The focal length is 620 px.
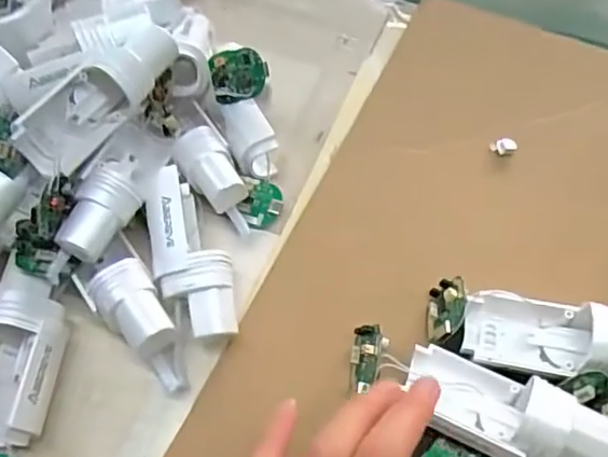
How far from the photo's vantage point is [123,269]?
308 mm

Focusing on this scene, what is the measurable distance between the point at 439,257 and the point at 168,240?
149 millimetres

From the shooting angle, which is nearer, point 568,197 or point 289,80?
point 568,197

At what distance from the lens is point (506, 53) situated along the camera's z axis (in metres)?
0.410

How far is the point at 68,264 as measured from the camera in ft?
1.036

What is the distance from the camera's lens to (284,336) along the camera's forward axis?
32.0cm

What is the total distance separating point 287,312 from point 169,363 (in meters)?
0.065

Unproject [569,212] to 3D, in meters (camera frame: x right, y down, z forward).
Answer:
(0.154, -0.009, 0.359)

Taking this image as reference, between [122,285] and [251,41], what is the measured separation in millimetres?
202

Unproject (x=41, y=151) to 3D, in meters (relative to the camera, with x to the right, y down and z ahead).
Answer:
(-0.132, -0.039, 0.313)

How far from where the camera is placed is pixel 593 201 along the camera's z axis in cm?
36.2

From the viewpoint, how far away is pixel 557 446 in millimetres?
249

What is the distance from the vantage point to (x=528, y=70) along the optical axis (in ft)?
1.331

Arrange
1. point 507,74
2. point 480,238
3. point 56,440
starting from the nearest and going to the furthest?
1. point 56,440
2. point 480,238
3. point 507,74

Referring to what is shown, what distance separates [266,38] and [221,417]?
10.02 inches

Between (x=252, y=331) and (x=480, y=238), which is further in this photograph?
(x=480, y=238)

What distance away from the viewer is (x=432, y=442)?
0.280m

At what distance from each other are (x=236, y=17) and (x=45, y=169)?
188 millimetres

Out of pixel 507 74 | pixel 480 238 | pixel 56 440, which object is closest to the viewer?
pixel 56 440

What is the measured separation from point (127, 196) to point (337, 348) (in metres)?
0.133

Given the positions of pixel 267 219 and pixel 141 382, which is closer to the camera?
pixel 141 382

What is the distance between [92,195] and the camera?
0.308 meters

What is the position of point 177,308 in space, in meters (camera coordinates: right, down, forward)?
(-0.064, 0.041, 0.316)
